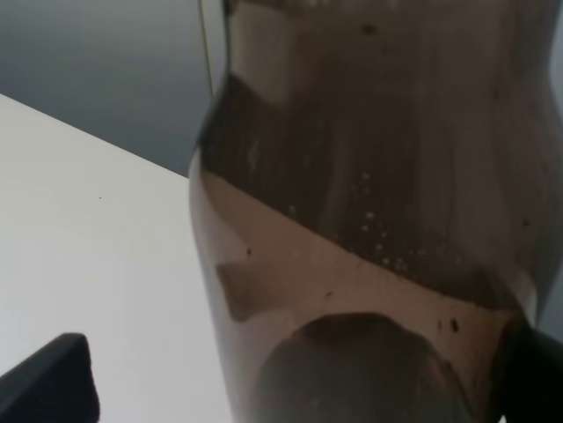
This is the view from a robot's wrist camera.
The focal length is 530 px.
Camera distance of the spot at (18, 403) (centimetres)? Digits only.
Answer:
9.6
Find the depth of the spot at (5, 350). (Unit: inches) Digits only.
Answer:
11.2
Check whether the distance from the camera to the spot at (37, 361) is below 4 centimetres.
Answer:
No
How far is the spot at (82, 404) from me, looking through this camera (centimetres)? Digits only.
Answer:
12.2
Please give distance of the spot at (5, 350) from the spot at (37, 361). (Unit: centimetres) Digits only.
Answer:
21.0
